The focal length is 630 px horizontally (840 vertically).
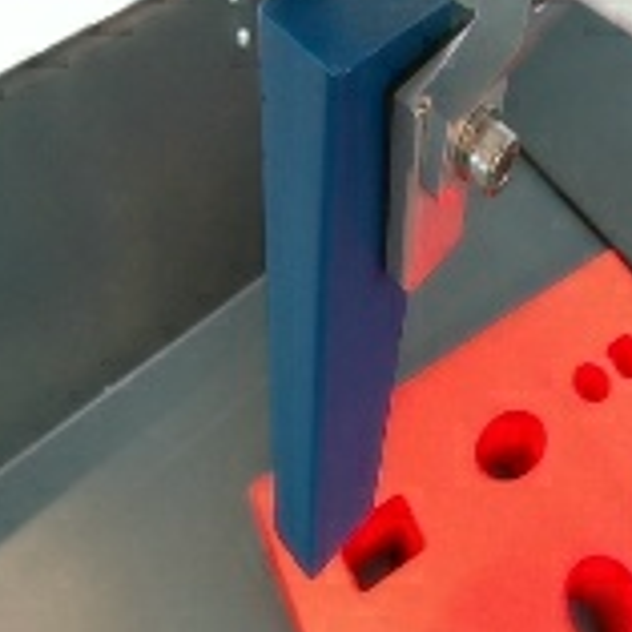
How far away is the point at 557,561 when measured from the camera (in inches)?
10.99

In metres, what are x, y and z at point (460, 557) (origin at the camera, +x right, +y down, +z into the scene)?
(0.067, 0.083, 0.284)

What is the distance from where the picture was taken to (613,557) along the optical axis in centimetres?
27.8

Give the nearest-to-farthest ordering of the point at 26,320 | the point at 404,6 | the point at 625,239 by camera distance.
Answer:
the point at 404,6 < the point at 26,320 < the point at 625,239

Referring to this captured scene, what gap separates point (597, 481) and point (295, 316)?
214mm

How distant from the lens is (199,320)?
41.1 cm

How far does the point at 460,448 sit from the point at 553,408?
52mm

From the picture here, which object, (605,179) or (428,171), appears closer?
(428,171)

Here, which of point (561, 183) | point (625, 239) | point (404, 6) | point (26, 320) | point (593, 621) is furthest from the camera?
point (561, 183)

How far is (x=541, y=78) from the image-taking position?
44.6 centimetres

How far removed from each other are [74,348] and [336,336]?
0.268m

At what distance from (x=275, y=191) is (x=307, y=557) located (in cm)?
10.8

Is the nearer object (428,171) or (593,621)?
(428,171)

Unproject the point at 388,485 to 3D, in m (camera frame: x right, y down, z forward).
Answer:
(0.035, 0.061, 0.302)

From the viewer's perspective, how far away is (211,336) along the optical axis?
40.6 cm

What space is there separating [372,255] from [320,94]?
36 millimetres

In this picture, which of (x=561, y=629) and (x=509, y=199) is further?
(x=509, y=199)

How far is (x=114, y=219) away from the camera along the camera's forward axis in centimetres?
35.6

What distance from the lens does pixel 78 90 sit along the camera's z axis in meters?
0.321

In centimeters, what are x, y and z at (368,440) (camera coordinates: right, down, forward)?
(1.6, 2.8, 18.5)

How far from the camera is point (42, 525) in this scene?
35.7 cm

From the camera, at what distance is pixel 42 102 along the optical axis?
31.4 centimetres

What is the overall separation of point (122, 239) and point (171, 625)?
161 millimetres
